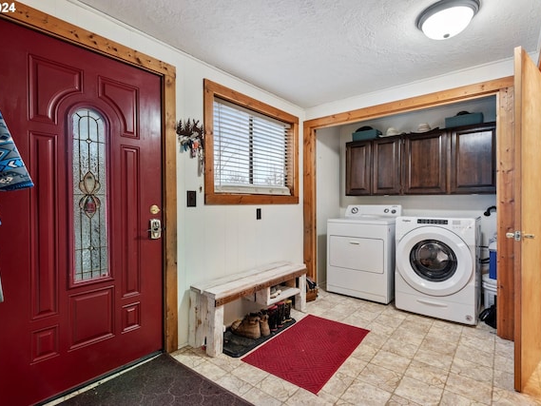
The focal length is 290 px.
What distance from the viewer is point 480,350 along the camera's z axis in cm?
215

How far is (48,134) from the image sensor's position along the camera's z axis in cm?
162

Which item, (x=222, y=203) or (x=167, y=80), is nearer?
(x=167, y=80)

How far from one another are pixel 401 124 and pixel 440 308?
225 cm

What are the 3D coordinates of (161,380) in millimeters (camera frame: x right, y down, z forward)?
(-691, 1125, 1840)

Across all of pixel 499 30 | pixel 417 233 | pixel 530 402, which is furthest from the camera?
pixel 417 233

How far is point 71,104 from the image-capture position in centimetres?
171

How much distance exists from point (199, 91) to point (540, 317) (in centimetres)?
292

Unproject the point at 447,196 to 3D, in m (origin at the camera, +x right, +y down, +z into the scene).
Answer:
(2.09, -0.08, 3.36)

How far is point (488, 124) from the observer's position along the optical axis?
109 inches

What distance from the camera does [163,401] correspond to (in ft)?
5.42

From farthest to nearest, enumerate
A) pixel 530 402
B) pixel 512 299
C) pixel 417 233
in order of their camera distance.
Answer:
pixel 417 233 > pixel 512 299 > pixel 530 402

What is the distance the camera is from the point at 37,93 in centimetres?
159

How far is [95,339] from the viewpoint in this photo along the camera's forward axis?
1.82 metres

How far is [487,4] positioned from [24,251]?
2.95 meters

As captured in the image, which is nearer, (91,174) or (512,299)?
(91,174)

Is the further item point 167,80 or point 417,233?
point 417,233

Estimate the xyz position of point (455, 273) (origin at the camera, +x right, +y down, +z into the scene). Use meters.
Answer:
(1.72, 0.65, 2.63)

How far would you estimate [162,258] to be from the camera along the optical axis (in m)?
2.14

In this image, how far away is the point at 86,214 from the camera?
1786 millimetres

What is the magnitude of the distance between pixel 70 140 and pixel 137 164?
0.40m

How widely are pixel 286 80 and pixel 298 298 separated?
2.17m

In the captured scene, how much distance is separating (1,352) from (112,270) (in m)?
0.62
